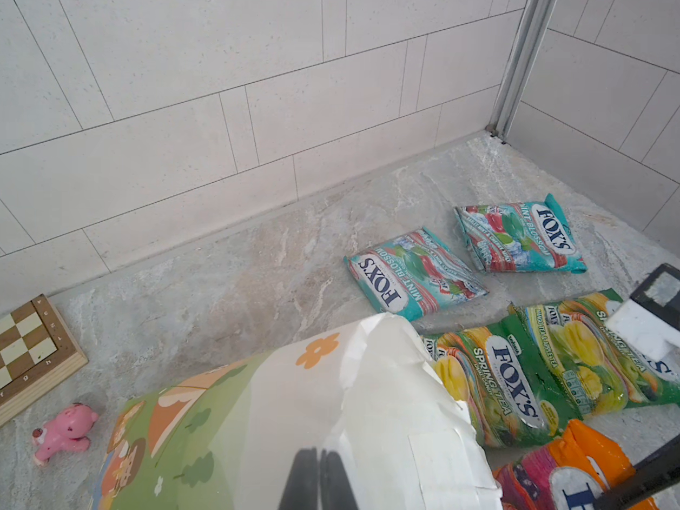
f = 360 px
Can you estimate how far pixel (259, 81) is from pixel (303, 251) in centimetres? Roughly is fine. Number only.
24
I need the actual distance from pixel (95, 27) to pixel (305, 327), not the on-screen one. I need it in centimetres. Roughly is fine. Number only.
40
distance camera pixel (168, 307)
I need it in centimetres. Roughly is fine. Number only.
49
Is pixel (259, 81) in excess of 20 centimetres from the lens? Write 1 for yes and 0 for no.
1
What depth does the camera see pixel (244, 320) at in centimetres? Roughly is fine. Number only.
48
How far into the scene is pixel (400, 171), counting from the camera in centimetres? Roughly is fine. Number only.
69
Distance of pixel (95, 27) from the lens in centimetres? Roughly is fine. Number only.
37
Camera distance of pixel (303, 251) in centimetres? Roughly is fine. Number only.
55
